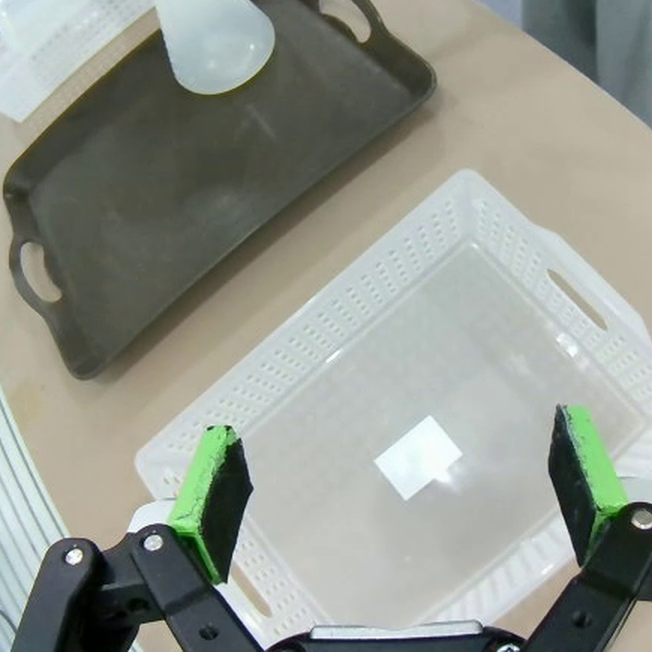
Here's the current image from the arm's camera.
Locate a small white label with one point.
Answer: x=418, y=459
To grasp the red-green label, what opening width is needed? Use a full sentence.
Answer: I can't find the red-green label in this picture.
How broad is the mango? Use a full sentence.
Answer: I don't see any mango in this image.
